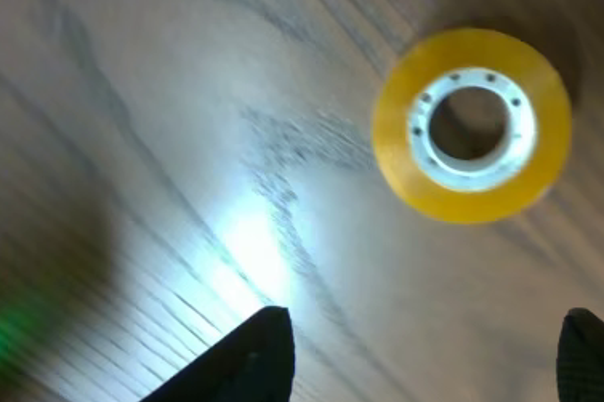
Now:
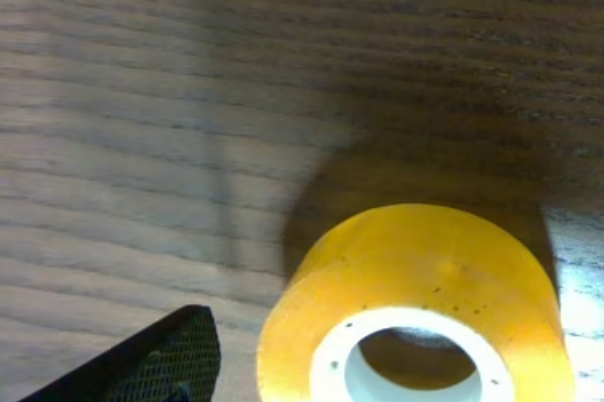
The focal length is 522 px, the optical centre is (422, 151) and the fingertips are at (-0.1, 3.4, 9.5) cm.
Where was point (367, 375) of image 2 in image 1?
[435, 149]
